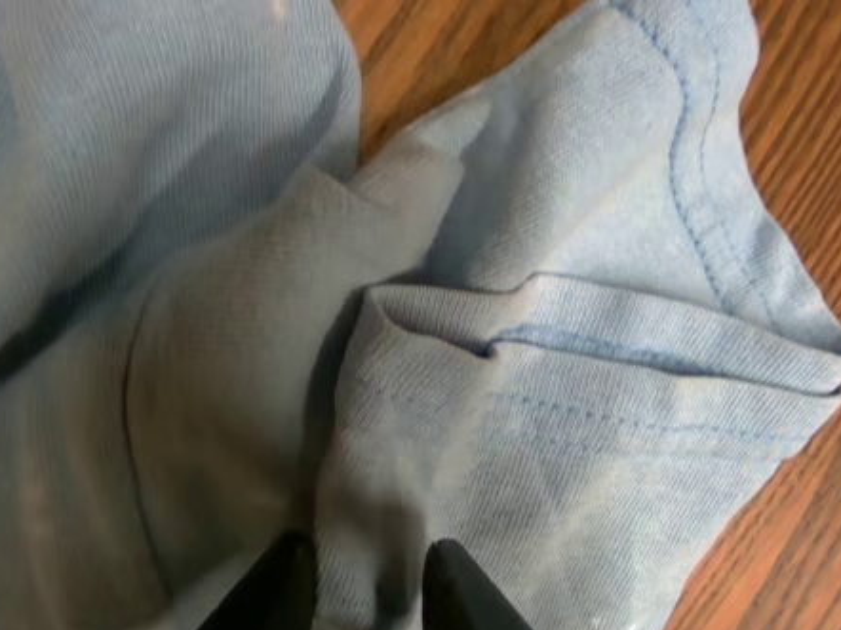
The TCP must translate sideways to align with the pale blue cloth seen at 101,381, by 1.4 in to the left.
